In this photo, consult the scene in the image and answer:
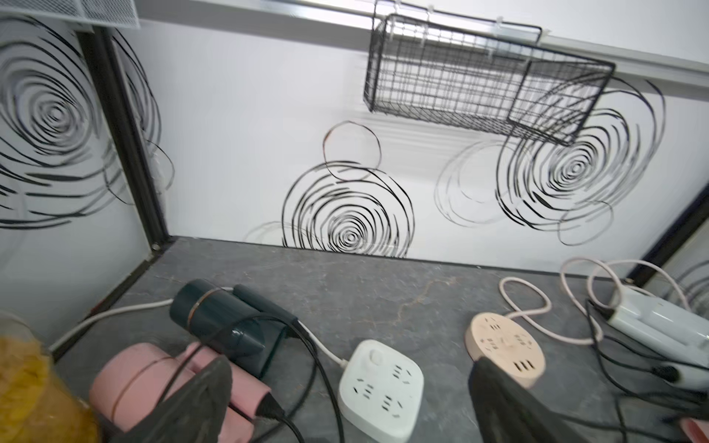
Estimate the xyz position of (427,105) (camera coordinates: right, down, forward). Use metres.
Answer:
(0.145, -0.211, 0.473)

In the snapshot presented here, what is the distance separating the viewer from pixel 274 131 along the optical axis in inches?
19.57

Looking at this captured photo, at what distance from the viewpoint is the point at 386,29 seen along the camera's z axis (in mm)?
374

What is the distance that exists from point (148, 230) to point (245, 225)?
0.641 ft

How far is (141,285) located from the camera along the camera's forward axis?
425 mm

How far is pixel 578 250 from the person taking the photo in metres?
0.629

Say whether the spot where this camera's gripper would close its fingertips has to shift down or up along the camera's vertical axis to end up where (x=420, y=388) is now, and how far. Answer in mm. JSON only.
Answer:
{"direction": "down", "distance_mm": 147}

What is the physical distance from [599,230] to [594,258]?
8.2 cm

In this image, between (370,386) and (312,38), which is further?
(312,38)

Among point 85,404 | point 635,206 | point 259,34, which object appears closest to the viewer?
point 85,404

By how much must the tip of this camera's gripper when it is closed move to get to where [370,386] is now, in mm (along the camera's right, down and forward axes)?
(23, 141, 217)

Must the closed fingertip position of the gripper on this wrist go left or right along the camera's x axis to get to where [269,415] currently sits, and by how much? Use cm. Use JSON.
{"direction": "left", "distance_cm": 9.4}

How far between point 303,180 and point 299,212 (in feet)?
0.240

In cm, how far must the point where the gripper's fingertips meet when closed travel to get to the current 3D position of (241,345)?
28.2

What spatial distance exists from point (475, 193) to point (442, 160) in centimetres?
11.0

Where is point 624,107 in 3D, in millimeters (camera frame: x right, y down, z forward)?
(516, -207, 470)

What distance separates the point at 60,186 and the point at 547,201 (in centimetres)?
90.4

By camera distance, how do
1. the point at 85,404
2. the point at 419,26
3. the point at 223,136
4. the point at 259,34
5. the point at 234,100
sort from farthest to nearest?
the point at 223,136, the point at 234,100, the point at 259,34, the point at 419,26, the point at 85,404

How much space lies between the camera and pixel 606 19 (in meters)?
0.403

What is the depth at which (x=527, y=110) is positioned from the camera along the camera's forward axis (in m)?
0.475

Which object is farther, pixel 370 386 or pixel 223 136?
pixel 223 136

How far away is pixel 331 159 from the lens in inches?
20.67

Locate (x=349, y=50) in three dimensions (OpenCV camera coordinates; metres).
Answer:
(-0.004, -0.281, 0.428)

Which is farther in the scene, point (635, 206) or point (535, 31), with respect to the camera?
point (635, 206)

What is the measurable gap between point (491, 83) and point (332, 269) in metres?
0.449

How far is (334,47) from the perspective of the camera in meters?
0.426

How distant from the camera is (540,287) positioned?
572 mm
